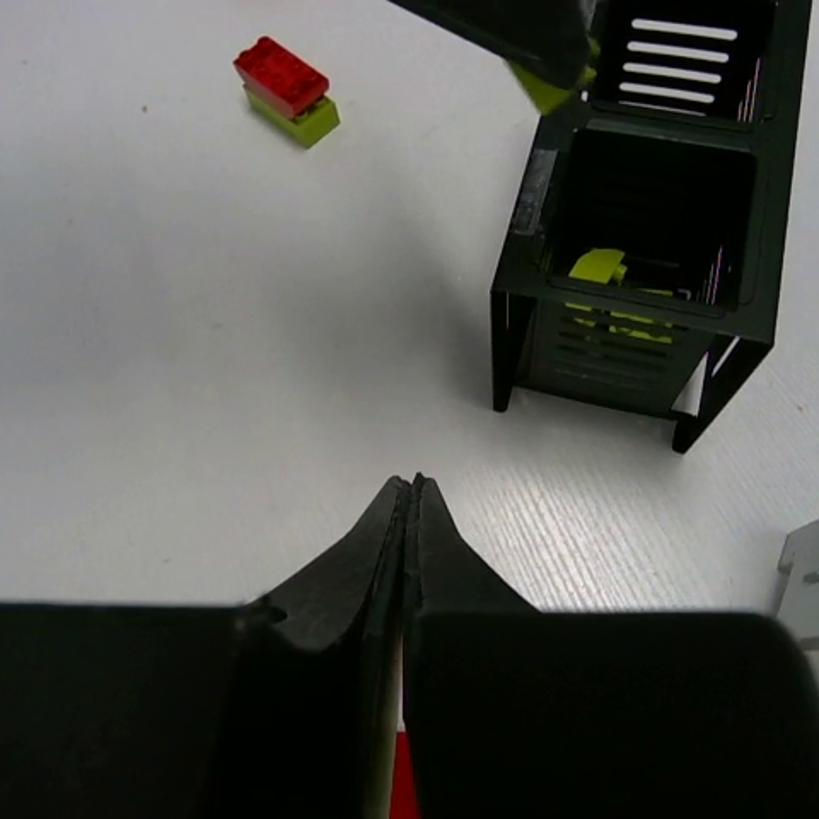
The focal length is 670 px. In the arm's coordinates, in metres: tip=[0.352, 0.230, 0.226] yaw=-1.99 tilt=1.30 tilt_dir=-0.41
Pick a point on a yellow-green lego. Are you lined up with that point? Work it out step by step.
Yellow-green lego: pixel (316, 120)
Where the gripper would land, going straight down: (449, 617)
Offset right in the picture ~ -0.088 m
Offset up in the picture ~ 0.321 m
Picture right, in the arm's axes = (cos(yaw), sin(yaw)) = (cos(-1.99), sin(-1.99)) = (-0.407, -0.913)
Picture up, in the arm's axes = (-sin(yaw), cos(yaw)) = (0.913, -0.407)
Move = offset right * picture right + offset up * picture up = -0.088 * (-0.407, -0.913) + 0.321 * (0.913, -0.407) = (0.329, -0.050) m
Target = tip + move = (0.352, 0.230) + (0.329, -0.050) = (0.681, 0.180) m
Distance to move = sqrt(0.329**2 + (-0.050)**2) = 0.333 m
Lined up (within 0.02 m)? 0.333 >= 0.02, so no
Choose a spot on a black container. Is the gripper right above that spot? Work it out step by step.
Black container: pixel (662, 166)
Where the gripper would land, going straight down: (449, 617)
Offset right in the picture ~ 0.100 m
Offset up in the picture ~ 0.177 m
Picture right, in the arm's axes = (cos(yaw), sin(yaw)) = (cos(-1.99), sin(-1.99)) = (-0.407, -0.913)
Picture up, in the arm's axes = (-sin(yaw), cos(yaw)) = (0.913, -0.407)
Move = offset right * picture right + offset up * picture up = 0.100 * (-0.407, -0.913) + 0.177 * (0.913, -0.407) = (0.121, -0.163) m
Target = tip + move = (0.352, 0.230) + (0.121, -0.163) = (0.473, 0.067) m
Distance to move = sqrt(0.121**2 + (-0.163)**2) = 0.203 m
Lined up (within 0.02 m)? 0.203 >= 0.02, so no
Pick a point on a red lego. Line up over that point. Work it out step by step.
Red lego: pixel (275, 75)
Where the gripper would land, going straight down: (449, 617)
Offset right in the picture ~ -0.111 m
Offset up in the picture ~ 0.335 m
Picture right, in the arm's axes = (cos(yaw), sin(yaw)) = (cos(-1.99), sin(-1.99)) = (-0.407, -0.913)
Picture up, in the arm's axes = (-sin(yaw), cos(yaw)) = (0.913, -0.407)
Move = offset right * picture right + offset up * picture up = -0.111 * (-0.407, -0.913) + 0.335 * (0.913, -0.407) = (0.351, -0.035) m
Target = tip + move = (0.352, 0.230) + (0.351, -0.035) = (0.703, 0.195) m
Distance to move = sqrt(0.351**2 + (-0.035)**2) = 0.353 m
Lined up to begin with (within 0.02 m)? 0.353 >= 0.02, so no
